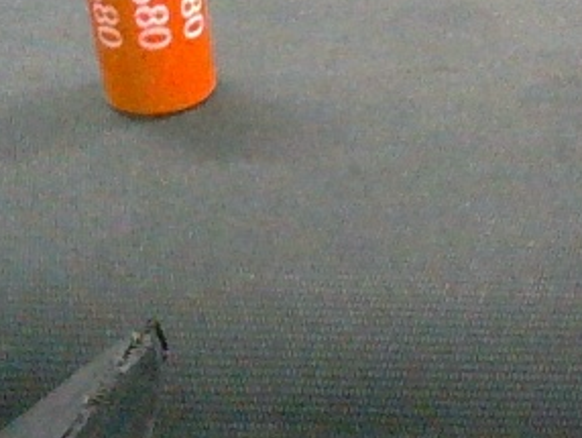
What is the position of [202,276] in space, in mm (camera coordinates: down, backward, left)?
(17, -257, 26)

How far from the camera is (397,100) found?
342 mm

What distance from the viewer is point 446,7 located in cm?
43.9

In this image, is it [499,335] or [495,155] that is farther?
[495,155]

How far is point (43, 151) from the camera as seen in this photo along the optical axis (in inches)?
12.56

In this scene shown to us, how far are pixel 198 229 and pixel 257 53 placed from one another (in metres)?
0.141

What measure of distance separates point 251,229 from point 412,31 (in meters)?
0.182

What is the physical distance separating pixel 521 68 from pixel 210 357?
21.2 centimetres

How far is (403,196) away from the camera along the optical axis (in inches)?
11.13

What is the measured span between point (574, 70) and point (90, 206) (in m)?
0.220

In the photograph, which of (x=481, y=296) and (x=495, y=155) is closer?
(x=481, y=296)

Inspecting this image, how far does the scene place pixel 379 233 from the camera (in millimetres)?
266

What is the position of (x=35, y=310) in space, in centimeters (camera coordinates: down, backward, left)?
(2.6, -25.2, 7.4)

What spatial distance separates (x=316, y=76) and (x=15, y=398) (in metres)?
0.192

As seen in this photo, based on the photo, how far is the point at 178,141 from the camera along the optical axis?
32.2cm

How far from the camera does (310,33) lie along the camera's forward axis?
1.347 feet

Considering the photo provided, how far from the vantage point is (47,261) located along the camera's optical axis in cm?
26.7

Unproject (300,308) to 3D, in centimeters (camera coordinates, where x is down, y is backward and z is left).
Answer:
(2.6, -24.4, -0.3)

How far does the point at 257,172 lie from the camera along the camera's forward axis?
0.987ft

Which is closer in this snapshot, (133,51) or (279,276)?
(279,276)
